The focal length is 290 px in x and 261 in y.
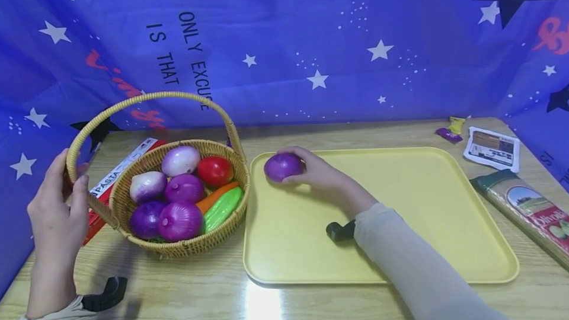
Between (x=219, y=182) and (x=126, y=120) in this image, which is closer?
(x=219, y=182)

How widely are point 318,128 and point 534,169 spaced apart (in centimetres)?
45.7

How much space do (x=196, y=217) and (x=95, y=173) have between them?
0.360 meters

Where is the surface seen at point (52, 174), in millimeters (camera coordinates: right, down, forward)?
(-287, 20, 345)

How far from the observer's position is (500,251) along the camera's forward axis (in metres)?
0.493

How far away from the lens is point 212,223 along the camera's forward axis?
490 mm

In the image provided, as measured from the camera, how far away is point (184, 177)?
1.777 ft

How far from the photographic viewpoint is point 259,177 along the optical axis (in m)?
0.618

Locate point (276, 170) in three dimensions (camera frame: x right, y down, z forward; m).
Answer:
(-0.016, 0.022, 0.576)

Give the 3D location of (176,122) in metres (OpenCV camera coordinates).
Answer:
(-0.254, -0.099, 0.668)

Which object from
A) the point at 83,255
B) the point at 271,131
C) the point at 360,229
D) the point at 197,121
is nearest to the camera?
the point at 360,229

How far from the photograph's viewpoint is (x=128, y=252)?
52.3 cm

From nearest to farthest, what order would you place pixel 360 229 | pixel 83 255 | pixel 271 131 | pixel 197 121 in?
pixel 360 229 < pixel 83 255 < pixel 197 121 < pixel 271 131

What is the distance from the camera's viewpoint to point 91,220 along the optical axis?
1.746 feet

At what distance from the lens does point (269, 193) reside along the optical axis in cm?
59.6

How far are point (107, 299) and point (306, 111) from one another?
517 millimetres

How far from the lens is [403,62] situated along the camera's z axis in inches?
23.97

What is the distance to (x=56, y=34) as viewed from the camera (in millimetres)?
478

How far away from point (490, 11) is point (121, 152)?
0.842 metres

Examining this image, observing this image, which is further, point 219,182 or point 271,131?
point 271,131

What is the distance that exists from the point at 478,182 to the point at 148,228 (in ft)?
2.033

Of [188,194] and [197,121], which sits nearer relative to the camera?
[188,194]

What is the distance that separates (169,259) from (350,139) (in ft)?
1.581
